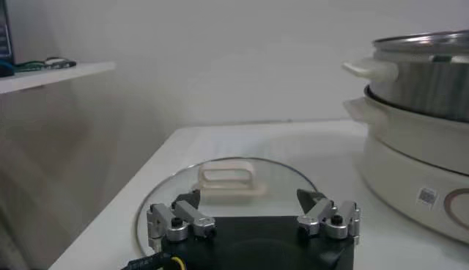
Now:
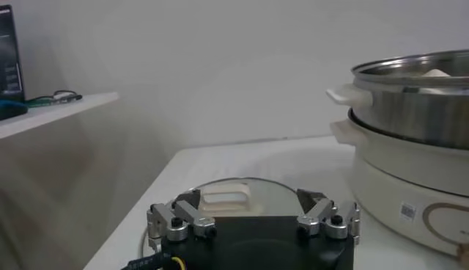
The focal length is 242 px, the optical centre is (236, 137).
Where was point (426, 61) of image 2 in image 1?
[454, 39]
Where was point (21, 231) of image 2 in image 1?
[14, 204]
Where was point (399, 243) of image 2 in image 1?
[412, 230]
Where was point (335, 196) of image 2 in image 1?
[343, 182]
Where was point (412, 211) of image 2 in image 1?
[432, 197]
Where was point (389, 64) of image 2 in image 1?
[414, 41]
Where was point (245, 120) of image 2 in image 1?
[248, 99]
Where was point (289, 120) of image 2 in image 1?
[294, 102]
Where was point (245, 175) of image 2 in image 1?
[248, 155]
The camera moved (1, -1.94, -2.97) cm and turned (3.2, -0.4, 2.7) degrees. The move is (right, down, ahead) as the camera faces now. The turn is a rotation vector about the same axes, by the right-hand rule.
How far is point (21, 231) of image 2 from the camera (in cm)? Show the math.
Same point in image 1: (14, 204)
Lens distortion: small
Corrected for the turn = (14, 204) rotated by (-3.2, 0.4, -2.7) degrees = (17, 229)
Parallax in x = 17 - 21 = -4 px, too small to triangulate
Estimated depth ~ 95.4 cm
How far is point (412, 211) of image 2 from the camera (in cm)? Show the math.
Same point in image 1: (432, 197)
Lens distortion: small
Corrected for the turn = (432, 197) rotated by (-3.2, 0.4, -2.7) degrees = (441, 202)
Parallax in x = 441 - 412 = 29 px
Pixels from centre = 441 - 236 = 205 px
Depth = (focal length * move right - pixels from centre * move ahead) / parallax = (242 * 1 - 205 * (-2.97)) / 29 = (242 - (-608.85)) / 29 = 850.85 / 29 = 29.3 cm
